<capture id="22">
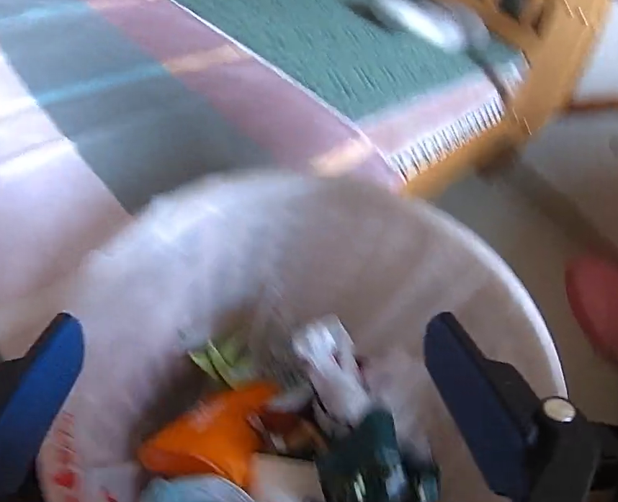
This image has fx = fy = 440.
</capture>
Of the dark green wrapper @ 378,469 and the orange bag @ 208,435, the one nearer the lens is the dark green wrapper.
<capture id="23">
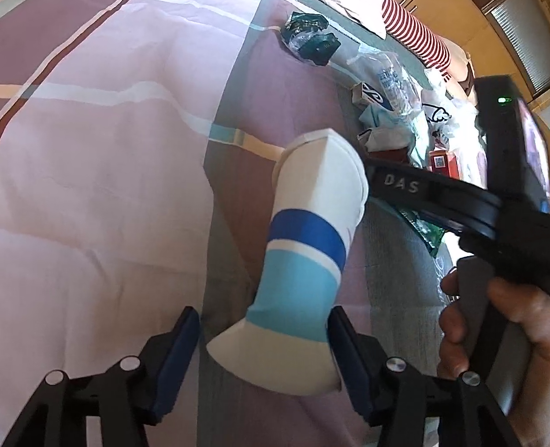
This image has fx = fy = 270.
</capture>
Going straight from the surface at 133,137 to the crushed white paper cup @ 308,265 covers 119 millimetres.
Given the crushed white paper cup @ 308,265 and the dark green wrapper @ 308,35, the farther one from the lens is the dark green wrapper.
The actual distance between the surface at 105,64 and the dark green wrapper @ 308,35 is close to 198 millimetres.
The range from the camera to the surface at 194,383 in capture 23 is 102 millimetres.
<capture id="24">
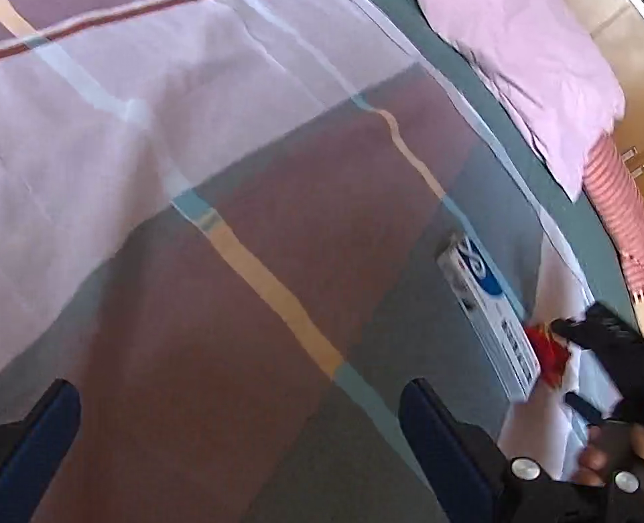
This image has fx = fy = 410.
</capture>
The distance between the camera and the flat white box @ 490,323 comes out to 286 millimetres.
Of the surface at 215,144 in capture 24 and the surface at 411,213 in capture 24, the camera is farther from the surface at 411,213 in capture 24.
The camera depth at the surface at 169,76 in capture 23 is 167 millimetres.
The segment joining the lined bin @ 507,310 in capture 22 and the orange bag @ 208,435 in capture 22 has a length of 202 millimetres.
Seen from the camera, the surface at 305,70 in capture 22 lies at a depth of 548 millimetres.
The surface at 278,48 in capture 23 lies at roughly 258 millimetres from the camera.
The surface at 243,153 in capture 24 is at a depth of 231 millimetres.
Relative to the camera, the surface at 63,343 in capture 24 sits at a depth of 134 millimetres.
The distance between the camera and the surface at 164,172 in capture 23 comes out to 137 millimetres.
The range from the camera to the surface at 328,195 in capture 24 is 259 millimetres.
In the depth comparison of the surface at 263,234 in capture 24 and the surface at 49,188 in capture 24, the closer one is the surface at 49,188 in capture 24.
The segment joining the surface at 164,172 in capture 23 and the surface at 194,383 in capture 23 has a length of 108 millimetres.
